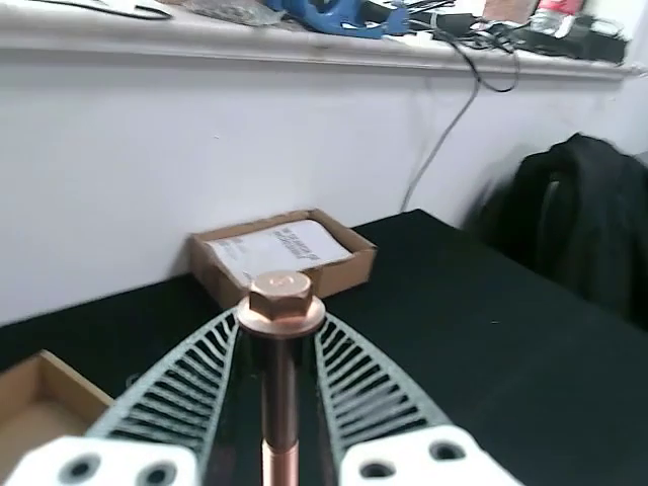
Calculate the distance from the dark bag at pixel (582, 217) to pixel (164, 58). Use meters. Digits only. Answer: 0.758
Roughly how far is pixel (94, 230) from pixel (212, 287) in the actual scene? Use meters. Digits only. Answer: 0.134
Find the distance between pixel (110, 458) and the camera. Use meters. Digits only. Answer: 0.071
